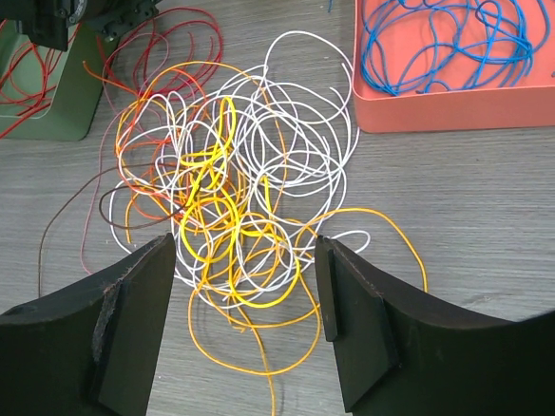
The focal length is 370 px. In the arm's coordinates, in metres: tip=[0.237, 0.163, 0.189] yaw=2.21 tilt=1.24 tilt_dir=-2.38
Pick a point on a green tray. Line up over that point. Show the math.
Green tray: pixel (70, 104)
Spot straight below the gripper: (318, 293)
Gap right in the picture ≈ -0.247 m
Gap up in the picture ≈ 0.201 m
Picture right, in the arm's axes = (cos(yaw), sin(yaw)) = (cos(2.21), sin(2.21)) = (-0.597, 0.803)
Picture up, in the arm's axes = (-sin(yaw), cos(yaw)) = (-0.803, -0.597)
Move = gap right · picture right + gap up · picture up = -0.247 · (-0.597, 0.803) + 0.201 · (-0.803, -0.597) = (-0.014, -0.318) m
Goal = tip + move = (0.237, 0.163) + (-0.014, -0.318) = (0.223, -0.155) m
Distance to move = √((-0.014)² + (-0.318)²) = 0.318 m
Lined up to begin with (within 0.02 m)? 0.318 ≥ 0.02, so no
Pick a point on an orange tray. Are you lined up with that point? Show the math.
Orange tray: pixel (441, 113)
Spot straight below the gripper: (318, 293)
Gap right in the picture ≈ 0.107 m
Gap up in the picture ≈ 0.129 m
Picture right, in the arm's axes = (cos(yaw), sin(yaw)) = (cos(2.21), sin(2.21)) = (-0.597, 0.803)
Picture up, in the arm's axes = (-sin(yaw), cos(yaw)) = (-0.803, -0.597)
Move = gap right · picture right + gap up · picture up = 0.107 · (-0.597, 0.803) + 0.129 · (-0.803, -0.597) = (-0.167, 0.009) m
Goal = tip + move = (0.237, 0.163) + (-0.167, 0.009) = (0.070, 0.172) m
Distance to move = √((-0.167)² + 0.009²) = 0.167 m
Lined up (within 0.02 m)? 0.167 ≥ 0.02, so no
